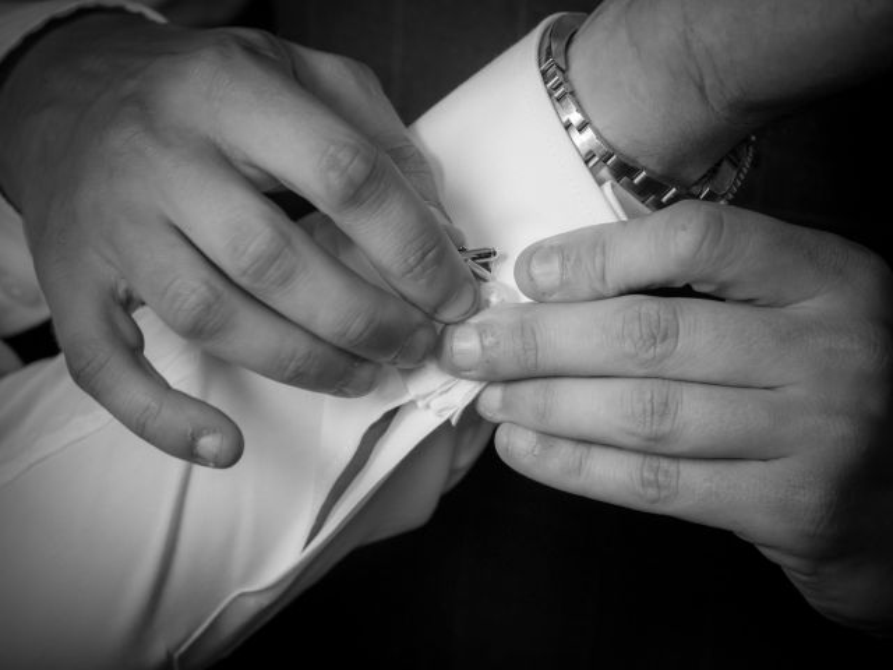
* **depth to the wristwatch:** 7.9 in
